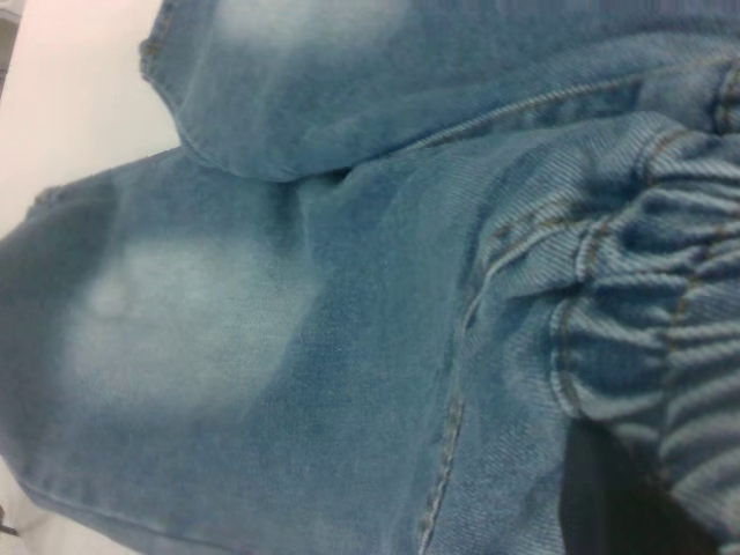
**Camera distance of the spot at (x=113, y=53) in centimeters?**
58.4

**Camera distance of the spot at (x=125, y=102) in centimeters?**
55.3

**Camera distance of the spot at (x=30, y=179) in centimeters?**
68.3

